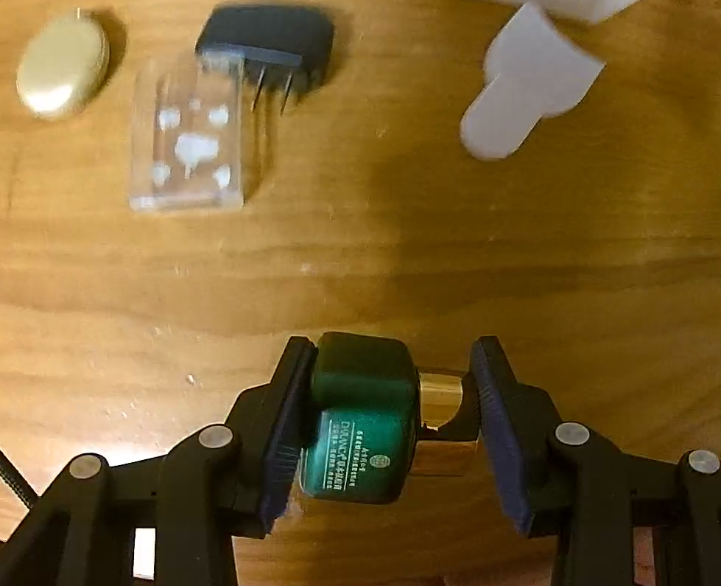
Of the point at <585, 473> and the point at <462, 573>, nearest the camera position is the point at <585, 473>.
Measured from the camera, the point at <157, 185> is 186 mm away.
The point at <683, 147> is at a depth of 225 mm.
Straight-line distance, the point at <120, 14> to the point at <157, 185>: 100 mm.
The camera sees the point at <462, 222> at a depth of 206 mm.
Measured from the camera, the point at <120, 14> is 179 mm away.
